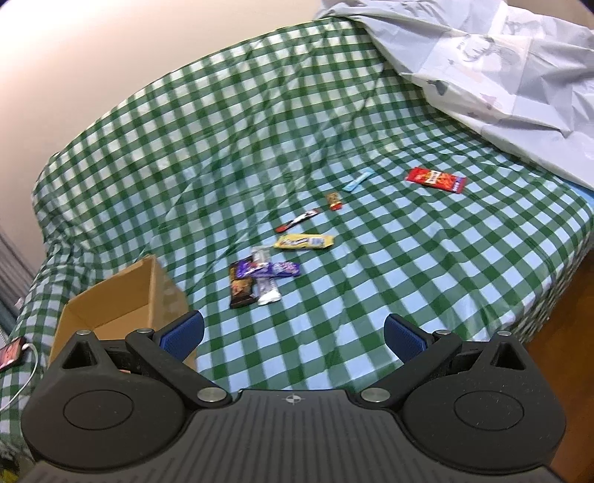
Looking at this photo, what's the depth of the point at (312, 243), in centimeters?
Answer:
54.3 centimeters
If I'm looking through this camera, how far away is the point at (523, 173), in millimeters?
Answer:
487 millimeters
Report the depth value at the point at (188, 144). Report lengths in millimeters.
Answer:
673 millimeters
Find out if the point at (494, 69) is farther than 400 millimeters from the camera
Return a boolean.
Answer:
true
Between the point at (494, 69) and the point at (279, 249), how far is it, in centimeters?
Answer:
86.2 centimeters
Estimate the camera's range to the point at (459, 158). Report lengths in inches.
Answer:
23.9 inches
